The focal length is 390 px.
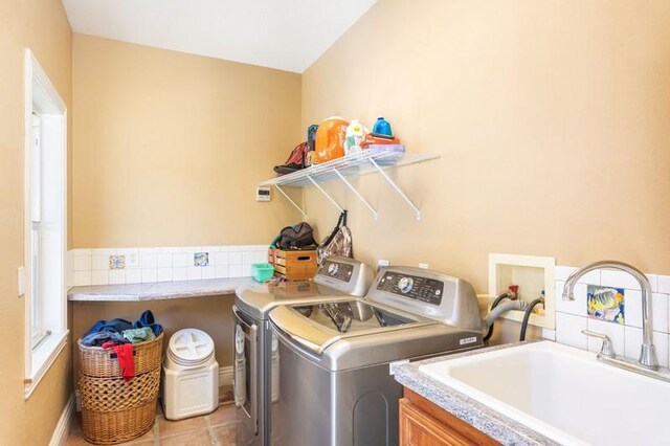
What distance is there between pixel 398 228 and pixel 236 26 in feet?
5.88

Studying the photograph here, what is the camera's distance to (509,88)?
147 centimetres

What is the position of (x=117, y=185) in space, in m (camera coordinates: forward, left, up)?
(2.85, 1.57, 0.27)

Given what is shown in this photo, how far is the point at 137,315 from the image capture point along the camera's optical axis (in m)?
2.89

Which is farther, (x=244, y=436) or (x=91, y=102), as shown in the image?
(x=91, y=102)

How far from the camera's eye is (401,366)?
1092 mm

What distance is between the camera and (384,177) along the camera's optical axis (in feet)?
6.85

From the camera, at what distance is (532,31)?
4.56 ft

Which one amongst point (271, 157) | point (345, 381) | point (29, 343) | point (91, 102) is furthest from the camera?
point (271, 157)

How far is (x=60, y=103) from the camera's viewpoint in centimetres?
229

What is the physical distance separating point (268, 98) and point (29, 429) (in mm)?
2672

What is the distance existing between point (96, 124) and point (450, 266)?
2611 millimetres

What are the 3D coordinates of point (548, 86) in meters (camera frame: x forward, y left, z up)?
(1.33, -0.72, 0.46)

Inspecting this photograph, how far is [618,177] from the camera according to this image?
1.13 metres

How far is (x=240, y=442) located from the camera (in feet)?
7.10

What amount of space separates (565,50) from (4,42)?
1.93m

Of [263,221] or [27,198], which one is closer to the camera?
[27,198]

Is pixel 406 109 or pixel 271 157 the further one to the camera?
pixel 271 157

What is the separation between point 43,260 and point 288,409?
5.85 ft

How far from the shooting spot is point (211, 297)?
123 inches

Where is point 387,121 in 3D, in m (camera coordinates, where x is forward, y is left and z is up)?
(2.19, -0.29, 0.56)

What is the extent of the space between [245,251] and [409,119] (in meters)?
1.83

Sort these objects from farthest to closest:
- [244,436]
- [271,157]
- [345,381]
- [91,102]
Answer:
[271,157], [91,102], [244,436], [345,381]
